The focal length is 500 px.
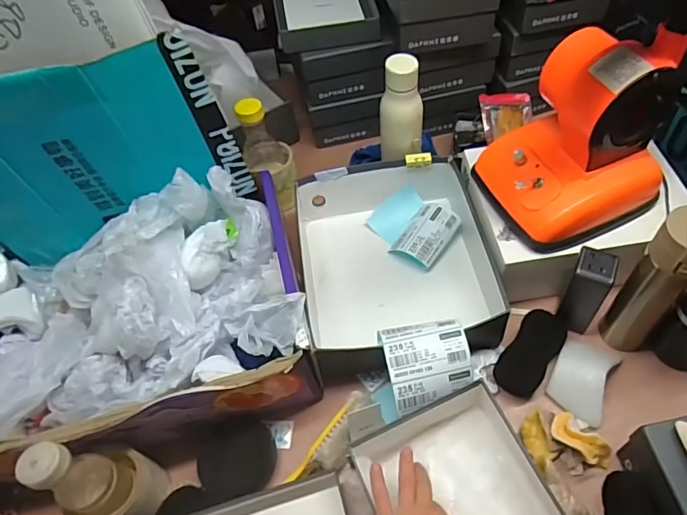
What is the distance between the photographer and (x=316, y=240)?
0.83 metres

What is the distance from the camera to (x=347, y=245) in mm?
812

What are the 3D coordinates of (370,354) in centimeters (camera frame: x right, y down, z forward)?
(4.2, 14.3, 72.7)

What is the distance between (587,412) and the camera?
60.4cm

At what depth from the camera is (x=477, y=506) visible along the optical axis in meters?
0.55

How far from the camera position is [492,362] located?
26.09 inches

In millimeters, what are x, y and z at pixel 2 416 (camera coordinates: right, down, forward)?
(-359, 171, 574)

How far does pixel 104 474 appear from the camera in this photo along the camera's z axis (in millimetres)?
571

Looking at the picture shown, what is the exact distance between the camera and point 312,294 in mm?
773

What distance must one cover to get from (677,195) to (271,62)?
0.77 metres

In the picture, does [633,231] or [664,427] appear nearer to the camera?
[664,427]

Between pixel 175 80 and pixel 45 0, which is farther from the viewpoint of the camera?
pixel 175 80

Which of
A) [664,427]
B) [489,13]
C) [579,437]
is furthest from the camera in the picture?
[489,13]

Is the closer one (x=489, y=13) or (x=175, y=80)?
(x=175, y=80)

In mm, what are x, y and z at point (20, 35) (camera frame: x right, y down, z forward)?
(-313, -217, 537)

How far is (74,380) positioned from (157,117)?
0.33 meters

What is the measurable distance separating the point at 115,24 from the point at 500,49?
0.60 metres

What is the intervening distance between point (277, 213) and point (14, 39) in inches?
12.57

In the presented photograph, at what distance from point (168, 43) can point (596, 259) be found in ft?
1.83

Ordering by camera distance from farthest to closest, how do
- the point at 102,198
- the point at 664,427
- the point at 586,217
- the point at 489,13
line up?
the point at 489,13 > the point at 102,198 > the point at 586,217 > the point at 664,427

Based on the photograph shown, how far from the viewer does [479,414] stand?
606 millimetres

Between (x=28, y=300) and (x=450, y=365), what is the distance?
0.56 meters

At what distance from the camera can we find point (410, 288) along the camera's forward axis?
0.75m
